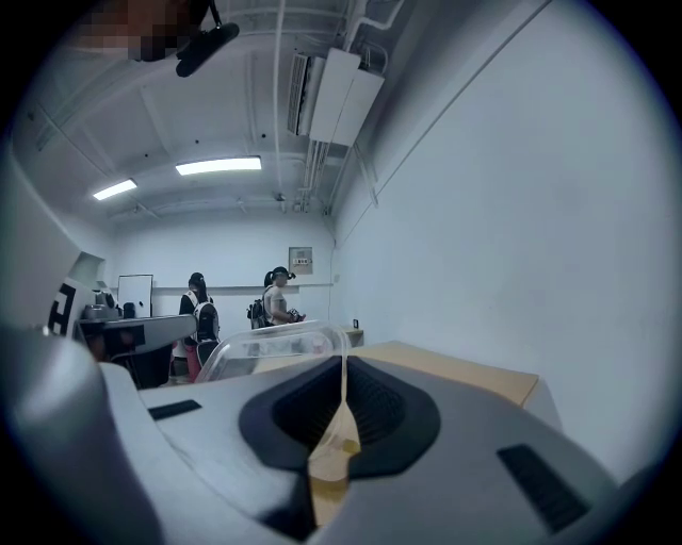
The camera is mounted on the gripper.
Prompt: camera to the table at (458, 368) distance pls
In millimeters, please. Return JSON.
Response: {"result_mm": 583}

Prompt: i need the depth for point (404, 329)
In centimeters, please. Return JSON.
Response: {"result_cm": 121.1}

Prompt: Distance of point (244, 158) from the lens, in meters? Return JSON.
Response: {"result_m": 1.560}

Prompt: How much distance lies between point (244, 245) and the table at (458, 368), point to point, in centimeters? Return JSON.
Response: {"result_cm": 354.7}

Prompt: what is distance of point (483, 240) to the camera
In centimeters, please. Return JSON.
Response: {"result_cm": 61.0}

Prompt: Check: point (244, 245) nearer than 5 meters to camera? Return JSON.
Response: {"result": true}

